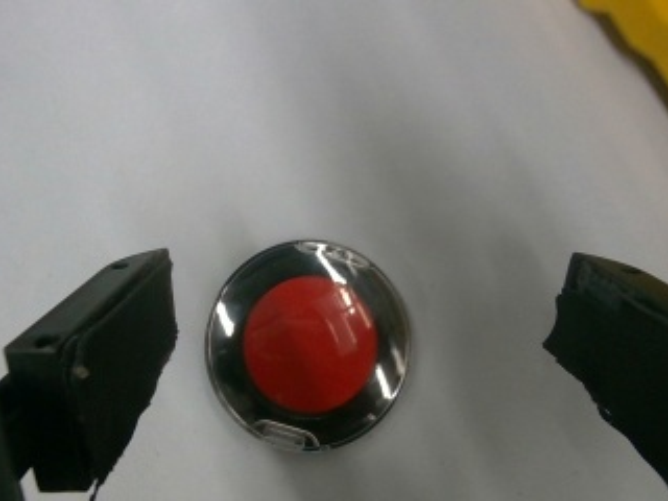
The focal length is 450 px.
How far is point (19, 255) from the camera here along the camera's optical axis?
0.137 metres

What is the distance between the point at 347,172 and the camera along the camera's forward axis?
157 millimetres

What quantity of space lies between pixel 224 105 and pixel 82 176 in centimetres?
5.2

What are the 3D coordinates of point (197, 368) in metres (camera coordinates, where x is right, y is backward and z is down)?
(-0.042, -0.138, 0.036)

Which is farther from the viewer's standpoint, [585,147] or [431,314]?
[585,147]

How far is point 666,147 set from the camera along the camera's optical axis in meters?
0.176

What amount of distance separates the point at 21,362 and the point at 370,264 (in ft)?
0.339

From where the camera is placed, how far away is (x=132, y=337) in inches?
2.98

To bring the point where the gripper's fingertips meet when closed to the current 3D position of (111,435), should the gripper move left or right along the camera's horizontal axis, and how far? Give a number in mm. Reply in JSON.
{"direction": "left", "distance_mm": 39}

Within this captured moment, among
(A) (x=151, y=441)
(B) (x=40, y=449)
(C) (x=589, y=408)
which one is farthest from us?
(C) (x=589, y=408)

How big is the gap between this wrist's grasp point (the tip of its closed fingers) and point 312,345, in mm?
34

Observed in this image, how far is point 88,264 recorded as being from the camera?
0.457 ft

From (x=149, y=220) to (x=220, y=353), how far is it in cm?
4.9

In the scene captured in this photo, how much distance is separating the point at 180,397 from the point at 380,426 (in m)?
0.063

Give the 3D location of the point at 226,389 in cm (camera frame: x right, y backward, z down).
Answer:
(-3.2, -13.3, 4.1)

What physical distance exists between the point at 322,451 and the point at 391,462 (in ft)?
0.072

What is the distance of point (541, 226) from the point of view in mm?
163

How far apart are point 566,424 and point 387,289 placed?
76 mm

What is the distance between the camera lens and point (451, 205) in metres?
0.160

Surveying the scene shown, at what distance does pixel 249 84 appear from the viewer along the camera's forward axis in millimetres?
158

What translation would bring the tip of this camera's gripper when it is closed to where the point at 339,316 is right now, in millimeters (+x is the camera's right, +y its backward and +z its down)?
(-3, -27, 12)

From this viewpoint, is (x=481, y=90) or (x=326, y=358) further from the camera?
(x=481, y=90)

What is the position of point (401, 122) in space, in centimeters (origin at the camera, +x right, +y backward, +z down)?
(2.4, -16.4, -4.6)

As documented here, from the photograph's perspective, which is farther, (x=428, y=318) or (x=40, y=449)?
(x=428, y=318)

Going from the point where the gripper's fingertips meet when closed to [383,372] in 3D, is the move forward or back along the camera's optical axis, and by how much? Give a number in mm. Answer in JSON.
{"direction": "forward", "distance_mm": 25}

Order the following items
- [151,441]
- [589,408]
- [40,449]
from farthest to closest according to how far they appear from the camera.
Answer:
[589,408]
[151,441]
[40,449]

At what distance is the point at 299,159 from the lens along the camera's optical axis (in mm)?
155
